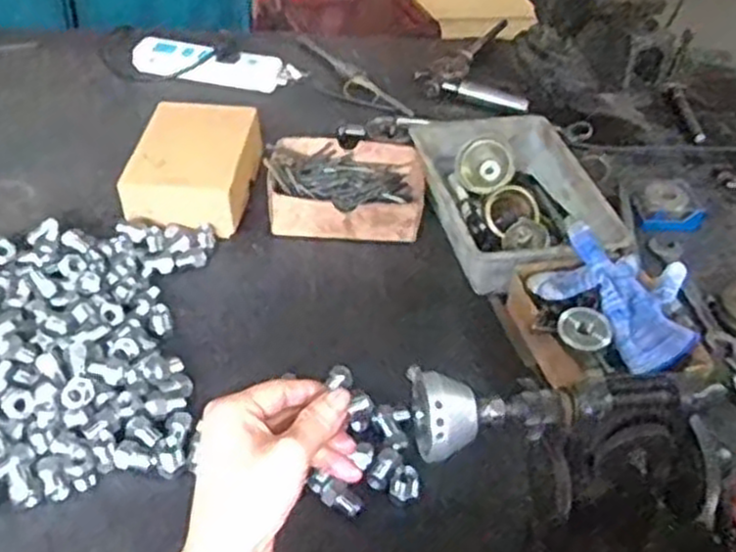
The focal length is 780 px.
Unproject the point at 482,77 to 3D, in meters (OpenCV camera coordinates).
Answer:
(0.170, -0.296, 1.158)

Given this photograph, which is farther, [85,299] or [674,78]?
[674,78]

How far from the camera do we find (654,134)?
1089 mm

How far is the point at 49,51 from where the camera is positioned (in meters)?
1.059

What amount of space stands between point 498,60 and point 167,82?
493mm

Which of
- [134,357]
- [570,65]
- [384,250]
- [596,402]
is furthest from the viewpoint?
[570,65]

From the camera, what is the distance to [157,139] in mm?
845

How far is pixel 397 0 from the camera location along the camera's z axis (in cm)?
197.1

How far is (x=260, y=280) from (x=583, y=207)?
0.365 meters

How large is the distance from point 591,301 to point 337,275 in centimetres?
26.0

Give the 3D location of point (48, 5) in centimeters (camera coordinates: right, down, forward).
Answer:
(-92.4, -78.2, 224.1)

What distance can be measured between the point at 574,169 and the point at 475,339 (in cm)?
25.8

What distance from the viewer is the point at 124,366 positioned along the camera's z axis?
0.667 m

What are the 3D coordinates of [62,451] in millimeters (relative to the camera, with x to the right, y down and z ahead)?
(-237, 136, 601)

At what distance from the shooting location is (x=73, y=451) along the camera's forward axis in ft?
1.972

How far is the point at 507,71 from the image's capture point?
1167 millimetres

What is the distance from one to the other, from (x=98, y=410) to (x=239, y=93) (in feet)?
1.939

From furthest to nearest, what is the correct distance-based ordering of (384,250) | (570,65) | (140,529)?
1. (570,65)
2. (384,250)
3. (140,529)

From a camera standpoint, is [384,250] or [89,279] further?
[384,250]

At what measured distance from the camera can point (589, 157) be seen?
982 mm

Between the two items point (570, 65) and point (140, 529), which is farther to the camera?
point (570, 65)

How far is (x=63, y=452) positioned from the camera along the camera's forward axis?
601 mm

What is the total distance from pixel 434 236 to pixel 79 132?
0.455m
